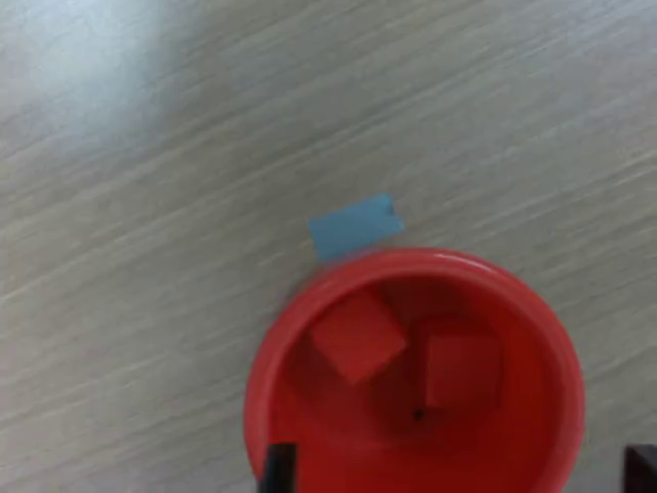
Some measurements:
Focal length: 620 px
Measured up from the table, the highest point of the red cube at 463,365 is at 3 centimetres.
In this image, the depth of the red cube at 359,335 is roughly 22 centimetres.
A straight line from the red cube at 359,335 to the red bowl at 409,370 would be 3 centimetres long.
